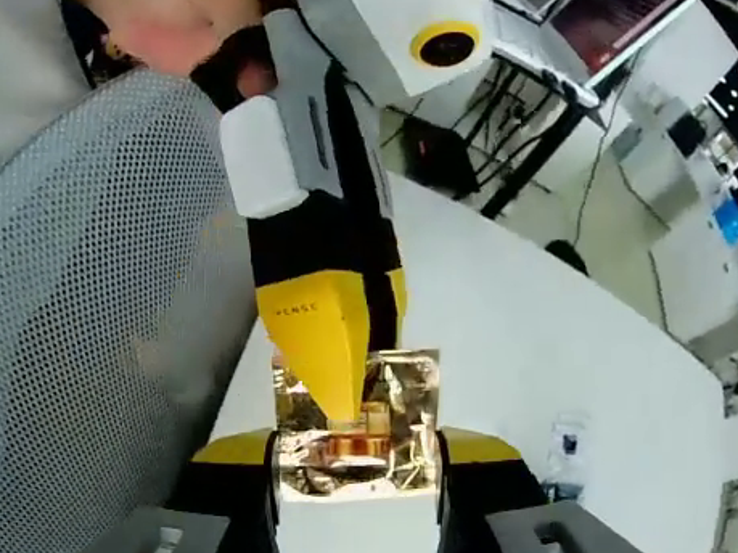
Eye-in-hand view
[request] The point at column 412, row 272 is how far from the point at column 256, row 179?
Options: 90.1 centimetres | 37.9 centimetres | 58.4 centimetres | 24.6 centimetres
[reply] 24.6 centimetres
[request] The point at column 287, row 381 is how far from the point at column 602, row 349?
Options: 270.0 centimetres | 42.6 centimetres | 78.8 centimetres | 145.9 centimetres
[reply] 42.6 centimetres
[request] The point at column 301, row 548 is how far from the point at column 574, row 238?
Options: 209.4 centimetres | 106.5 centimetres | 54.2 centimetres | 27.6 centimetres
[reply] 209.4 centimetres
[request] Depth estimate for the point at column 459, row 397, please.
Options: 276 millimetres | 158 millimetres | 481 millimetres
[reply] 276 millimetres
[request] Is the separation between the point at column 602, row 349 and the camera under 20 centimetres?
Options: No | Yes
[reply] No
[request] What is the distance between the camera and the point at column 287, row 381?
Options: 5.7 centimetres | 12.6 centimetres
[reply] 12.6 centimetres
